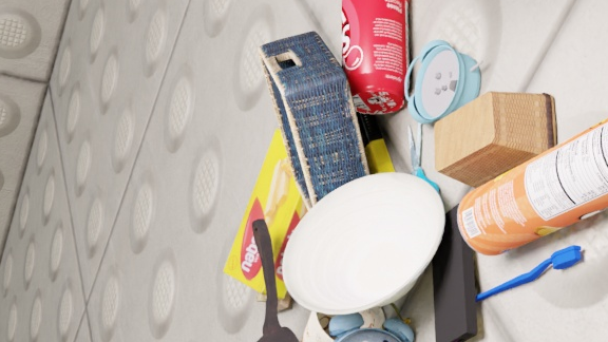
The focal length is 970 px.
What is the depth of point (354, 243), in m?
0.945
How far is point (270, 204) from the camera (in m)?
1.198
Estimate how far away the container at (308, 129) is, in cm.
106.4
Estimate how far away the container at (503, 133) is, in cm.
87.6
